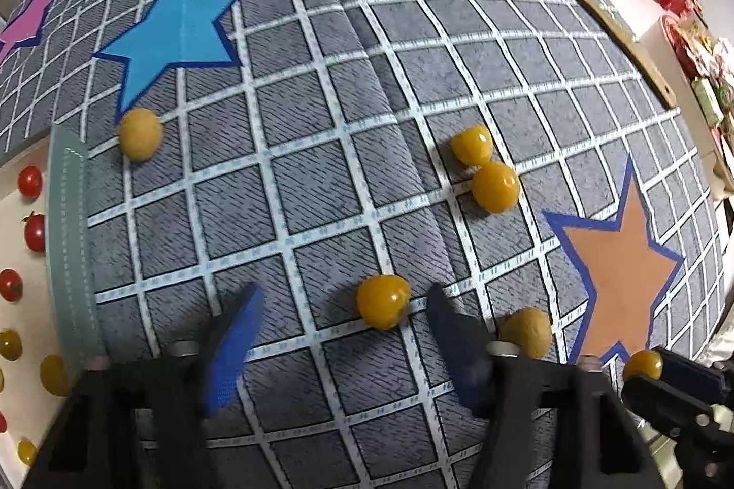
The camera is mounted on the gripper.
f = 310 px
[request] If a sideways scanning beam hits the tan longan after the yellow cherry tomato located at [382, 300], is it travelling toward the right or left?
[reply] right
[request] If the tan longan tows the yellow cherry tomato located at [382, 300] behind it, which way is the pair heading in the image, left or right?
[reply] right
